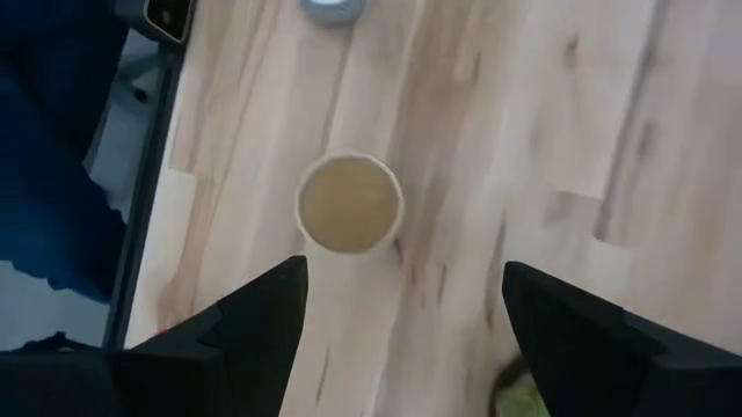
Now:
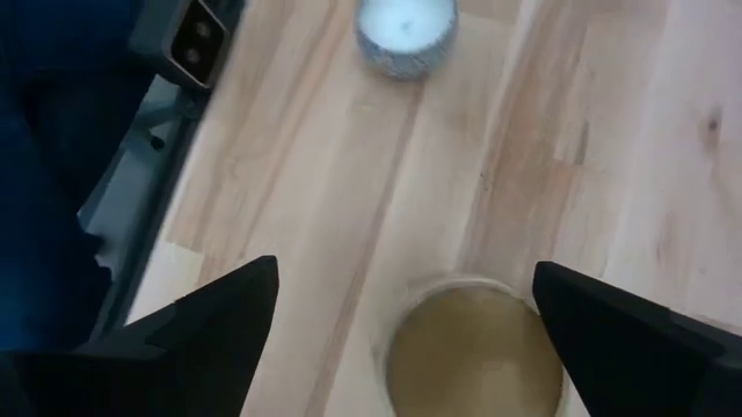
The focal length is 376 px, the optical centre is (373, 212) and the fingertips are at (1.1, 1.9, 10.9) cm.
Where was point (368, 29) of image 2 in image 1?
out of view
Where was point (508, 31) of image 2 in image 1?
out of view
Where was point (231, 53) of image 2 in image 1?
[197, 11]
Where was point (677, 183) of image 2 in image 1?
[545, 92]
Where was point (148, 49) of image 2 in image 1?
[131, 15]
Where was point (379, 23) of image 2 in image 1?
out of view
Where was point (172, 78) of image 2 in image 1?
[153, 37]
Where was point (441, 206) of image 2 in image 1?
[371, 124]
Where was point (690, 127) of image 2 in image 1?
[555, 49]
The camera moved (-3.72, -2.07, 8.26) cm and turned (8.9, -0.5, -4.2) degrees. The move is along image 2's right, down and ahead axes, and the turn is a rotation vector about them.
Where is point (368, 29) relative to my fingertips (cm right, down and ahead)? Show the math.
Same point in image 1: out of view, so can't triangulate
Depth by eye ≈ 21.8 cm
Right of the camera = (x - centre x) × depth / focal length = (368 - 373) × 21.8 / 376 = -0.3 cm
Down from the camera = (y - centre y) × depth / focal length = (29 - 212) × 21.8 / 376 = -10.6 cm
Offset = (right, down, depth) - fingertips = (-0.3, -10.6, 21.8) - (1.1, 1.9, 10.9) = (-1.4, -12.5, 10.9) cm
Between the fingers? no
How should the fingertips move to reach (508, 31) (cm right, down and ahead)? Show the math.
Same point in image 1: out of view, so can't triangulate
Depth by eye ≈ 24.4 cm
Right of the camera = (x - centre x) × depth / focal length = (508 - 373) × 24.4 / 376 = 8.8 cm
Down from the camera = (y - centre y) × depth / focal length = (31 - 212) × 24.4 / 376 = -11.7 cm
Offset = (right, down, depth) - fingertips = (8.8, -11.7, 24.4) - (1.1, 1.9, 10.9) = (7.7, -13.6, 13.5) cm
Between the fingers? no
